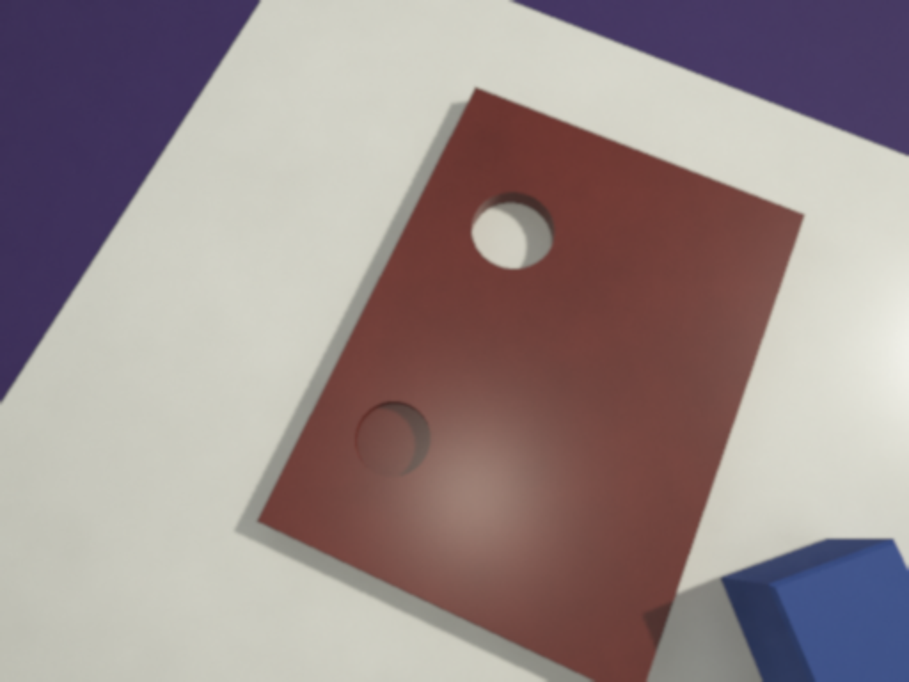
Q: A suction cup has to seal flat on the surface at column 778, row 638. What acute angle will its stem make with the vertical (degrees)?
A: approximately 90°
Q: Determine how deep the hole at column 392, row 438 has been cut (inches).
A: approximately 0.2 inches
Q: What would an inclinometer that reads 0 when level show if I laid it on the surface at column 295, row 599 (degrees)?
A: approximately 0°
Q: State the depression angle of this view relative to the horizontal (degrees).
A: approximately 75°
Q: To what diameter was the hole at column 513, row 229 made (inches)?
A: approximately 1.2 inches
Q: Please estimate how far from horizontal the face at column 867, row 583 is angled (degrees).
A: approximately 0°
